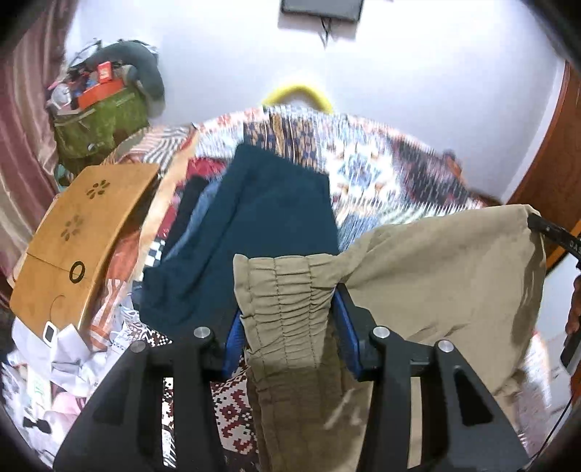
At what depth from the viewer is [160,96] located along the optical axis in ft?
3.31

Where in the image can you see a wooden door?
(552, 145)

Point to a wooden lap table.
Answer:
(80,232)

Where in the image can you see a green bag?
[102, 120]

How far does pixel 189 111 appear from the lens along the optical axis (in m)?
1.15

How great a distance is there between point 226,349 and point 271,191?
288mm

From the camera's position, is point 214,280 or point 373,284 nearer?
point 373,284

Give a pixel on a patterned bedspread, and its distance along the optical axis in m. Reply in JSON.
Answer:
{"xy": [381, 171], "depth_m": 0.476}

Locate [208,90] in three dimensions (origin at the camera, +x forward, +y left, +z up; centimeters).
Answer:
(105.3, 49.0, 84.9)

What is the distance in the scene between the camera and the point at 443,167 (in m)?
0.48

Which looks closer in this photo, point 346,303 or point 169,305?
point 346,303

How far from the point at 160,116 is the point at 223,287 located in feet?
4.80

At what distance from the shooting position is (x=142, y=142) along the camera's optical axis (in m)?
0.61

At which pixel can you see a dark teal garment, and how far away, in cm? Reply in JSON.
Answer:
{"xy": [261, 218], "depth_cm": 31.2}

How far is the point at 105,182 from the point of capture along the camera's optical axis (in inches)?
16.98

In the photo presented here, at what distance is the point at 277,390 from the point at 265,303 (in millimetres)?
59

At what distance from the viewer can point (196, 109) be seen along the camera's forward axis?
1143mm

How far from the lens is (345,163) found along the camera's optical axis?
48.4 cm

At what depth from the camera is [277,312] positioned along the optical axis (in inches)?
4.20

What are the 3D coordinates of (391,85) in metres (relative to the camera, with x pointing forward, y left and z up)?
(0.986, -0.575, 0.861)

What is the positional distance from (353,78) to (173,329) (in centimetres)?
133.8

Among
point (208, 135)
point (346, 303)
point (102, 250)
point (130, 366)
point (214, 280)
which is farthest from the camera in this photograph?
point (208, 135)

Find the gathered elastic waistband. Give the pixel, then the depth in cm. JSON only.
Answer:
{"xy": [291, 291], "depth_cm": 10.8}
